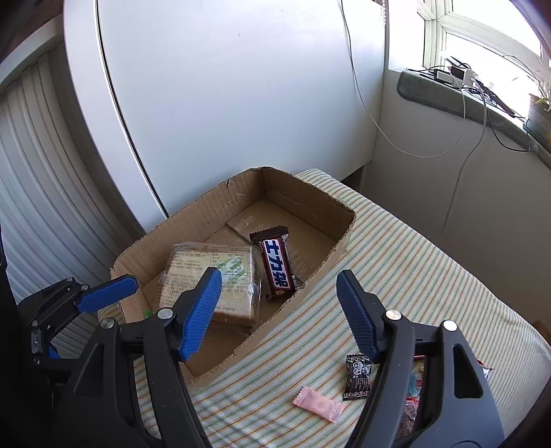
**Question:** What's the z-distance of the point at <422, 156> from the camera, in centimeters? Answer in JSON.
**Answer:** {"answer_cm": 47.9}

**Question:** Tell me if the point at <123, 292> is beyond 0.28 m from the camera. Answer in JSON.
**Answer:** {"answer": false}

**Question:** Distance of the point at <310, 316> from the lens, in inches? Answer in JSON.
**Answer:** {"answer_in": 8.2}

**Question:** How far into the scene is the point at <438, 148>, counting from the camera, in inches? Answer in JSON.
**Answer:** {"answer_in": 16.7}

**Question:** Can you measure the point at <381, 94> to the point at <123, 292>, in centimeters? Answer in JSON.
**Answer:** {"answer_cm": 68.6}

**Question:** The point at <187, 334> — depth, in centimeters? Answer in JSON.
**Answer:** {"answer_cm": 6.9}

